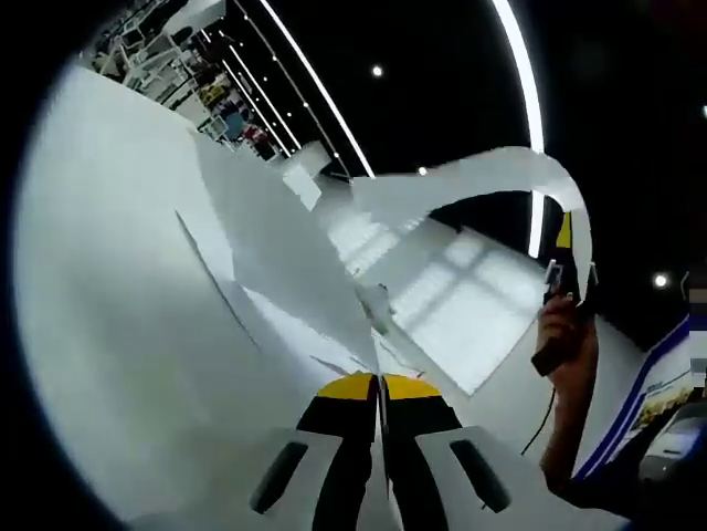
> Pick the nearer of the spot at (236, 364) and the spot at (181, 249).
spot at (236, 364)
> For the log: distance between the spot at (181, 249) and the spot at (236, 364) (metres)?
0.12
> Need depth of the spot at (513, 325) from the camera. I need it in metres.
2.22
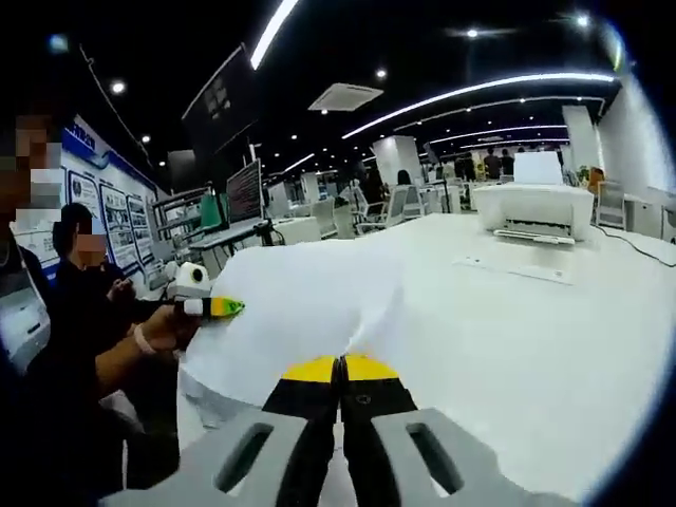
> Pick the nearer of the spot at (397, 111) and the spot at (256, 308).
spot at (256, 308)
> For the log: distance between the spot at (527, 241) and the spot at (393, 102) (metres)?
4.42
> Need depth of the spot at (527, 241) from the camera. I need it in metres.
0.46
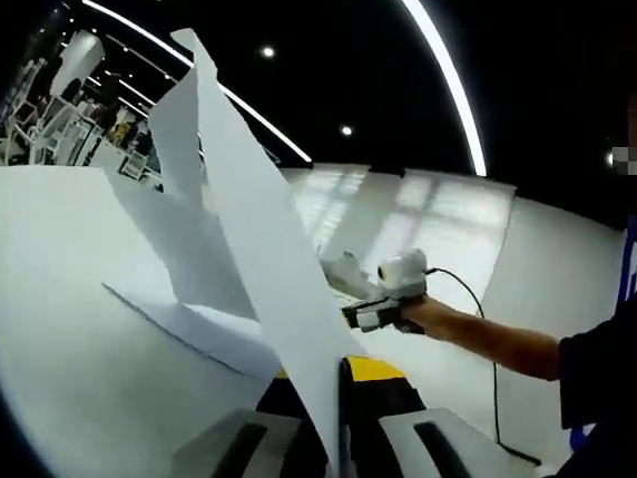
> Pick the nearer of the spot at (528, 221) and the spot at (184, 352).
spot at (184, 352)
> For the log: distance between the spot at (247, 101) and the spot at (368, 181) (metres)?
2.52
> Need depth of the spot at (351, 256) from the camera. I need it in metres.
2.70
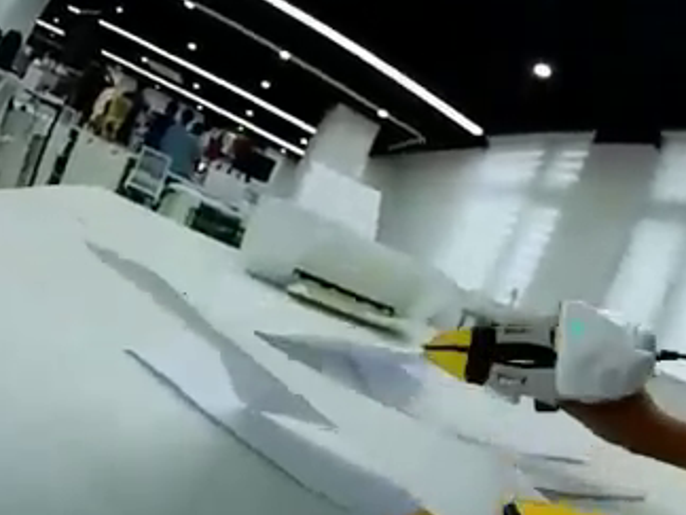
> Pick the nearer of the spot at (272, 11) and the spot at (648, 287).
spot at (648, 287)
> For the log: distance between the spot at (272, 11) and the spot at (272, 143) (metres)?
2.28
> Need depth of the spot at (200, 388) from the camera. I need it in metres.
0.27
